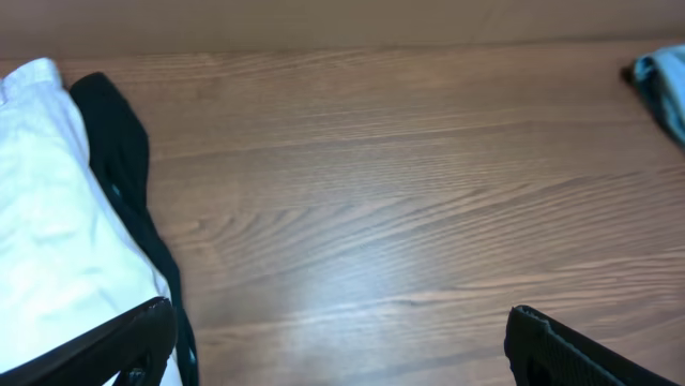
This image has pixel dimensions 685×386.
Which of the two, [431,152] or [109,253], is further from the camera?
[431,152]

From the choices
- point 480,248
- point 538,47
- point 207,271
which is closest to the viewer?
point 207,271

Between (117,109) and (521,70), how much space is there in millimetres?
600

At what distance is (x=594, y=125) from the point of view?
1.796 feet

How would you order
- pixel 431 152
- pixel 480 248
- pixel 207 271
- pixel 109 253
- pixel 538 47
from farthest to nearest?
pixel 538 47
pixel 431 152
pixel 480 248
pixel 207 271
pixel 109 253

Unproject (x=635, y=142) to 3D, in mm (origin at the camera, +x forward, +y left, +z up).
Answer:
(546, -463, 83)

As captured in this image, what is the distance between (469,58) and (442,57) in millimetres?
46

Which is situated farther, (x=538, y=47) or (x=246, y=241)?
(x=538, y=47)

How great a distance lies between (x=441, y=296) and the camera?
1.356 feet

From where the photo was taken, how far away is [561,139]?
52.8 centimetres

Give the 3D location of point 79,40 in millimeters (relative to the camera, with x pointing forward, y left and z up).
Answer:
(439, 337, 196)

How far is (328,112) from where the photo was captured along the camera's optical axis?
0.489 metres

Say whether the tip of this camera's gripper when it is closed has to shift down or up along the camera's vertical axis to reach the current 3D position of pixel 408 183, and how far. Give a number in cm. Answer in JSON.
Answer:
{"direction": "up", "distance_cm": 4.8}

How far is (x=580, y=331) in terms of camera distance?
1.380 feet

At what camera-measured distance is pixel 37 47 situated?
439 mm

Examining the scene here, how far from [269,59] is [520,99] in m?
0.394

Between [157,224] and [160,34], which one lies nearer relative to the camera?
[157,224]

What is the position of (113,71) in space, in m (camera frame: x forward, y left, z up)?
(0.467, 0.312, 0.166)

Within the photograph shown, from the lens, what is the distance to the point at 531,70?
0.574m

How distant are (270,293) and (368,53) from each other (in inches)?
15.02

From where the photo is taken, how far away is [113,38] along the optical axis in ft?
1.455

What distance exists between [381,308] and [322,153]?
0.208 meters

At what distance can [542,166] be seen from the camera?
504 millimetres

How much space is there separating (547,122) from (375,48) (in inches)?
11.48

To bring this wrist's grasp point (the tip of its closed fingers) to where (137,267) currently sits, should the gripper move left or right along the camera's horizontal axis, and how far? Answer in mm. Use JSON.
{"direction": "left", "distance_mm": 197}

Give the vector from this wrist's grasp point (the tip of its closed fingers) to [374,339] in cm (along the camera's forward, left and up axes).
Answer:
(29.0, -3.5, -12.7)

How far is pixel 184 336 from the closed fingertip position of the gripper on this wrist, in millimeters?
316
